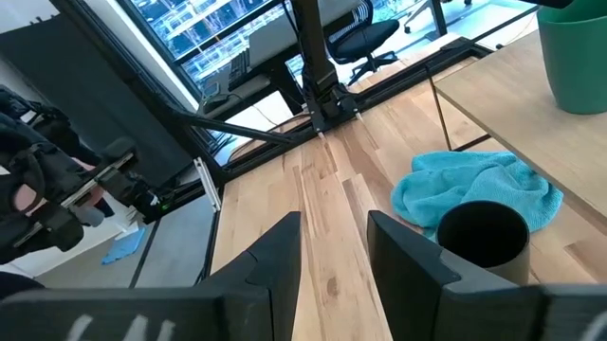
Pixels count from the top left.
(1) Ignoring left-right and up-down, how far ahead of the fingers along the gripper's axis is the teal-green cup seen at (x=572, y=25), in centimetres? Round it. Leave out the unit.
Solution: 17
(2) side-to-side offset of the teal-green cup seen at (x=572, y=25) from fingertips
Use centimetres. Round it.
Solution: 20 right
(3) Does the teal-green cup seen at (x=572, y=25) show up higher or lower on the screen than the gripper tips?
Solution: higher
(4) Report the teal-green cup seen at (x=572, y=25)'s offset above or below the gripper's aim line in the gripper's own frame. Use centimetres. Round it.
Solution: 8 up
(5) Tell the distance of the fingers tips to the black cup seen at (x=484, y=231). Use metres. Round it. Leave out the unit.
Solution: 0.27
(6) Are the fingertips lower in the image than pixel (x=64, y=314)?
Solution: no
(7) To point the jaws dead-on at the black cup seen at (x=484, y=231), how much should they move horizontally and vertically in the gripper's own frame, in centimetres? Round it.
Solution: 17 right, 12 down
